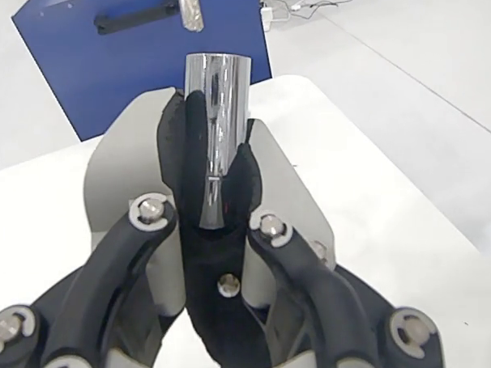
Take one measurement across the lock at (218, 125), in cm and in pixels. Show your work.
Real size ≈ 5.4 cm
Edge pixels: (218, 53), (218, 228)
Apparent size = 228 − 53 = 175 px
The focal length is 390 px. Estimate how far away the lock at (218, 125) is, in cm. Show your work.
Distance = focal length × real size ÷ apparent size = 390 × 5.4 ÷ 175 = 12.0 cm
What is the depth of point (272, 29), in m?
2.326
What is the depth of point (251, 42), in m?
0.699
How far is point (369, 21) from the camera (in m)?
2.121
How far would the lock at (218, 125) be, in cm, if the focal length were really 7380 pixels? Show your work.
Distance = focal length × real size ÷ apparent size = 7380 × 5.4 ÷ 175 = 227.7 cm
